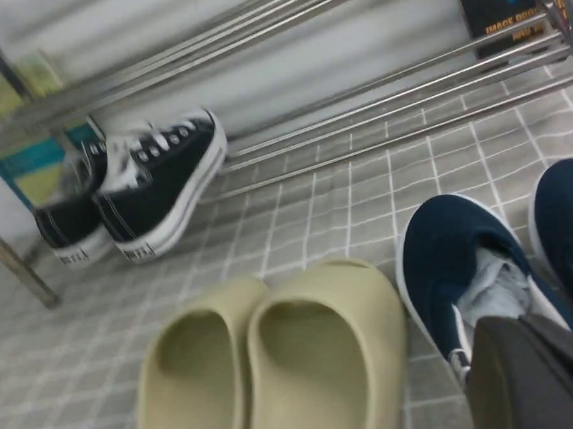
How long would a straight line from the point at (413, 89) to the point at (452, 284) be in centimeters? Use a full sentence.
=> The vector from the point at (413, 89) to the point at (452, 284) has a length of 41.4 cm.
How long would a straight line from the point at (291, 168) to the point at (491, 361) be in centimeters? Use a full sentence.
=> The vector from the point at (291, 168) to the point at (491, 361) has a length of 64.7 cm.
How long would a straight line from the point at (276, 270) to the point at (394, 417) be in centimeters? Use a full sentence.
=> The vector from the point at (276, 270) to the point at (394, 417) has a length of 23.6 cm.
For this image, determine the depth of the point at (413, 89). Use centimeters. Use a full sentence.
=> The point at (413, 89) lies at roughly 73.1 cm from the camera.
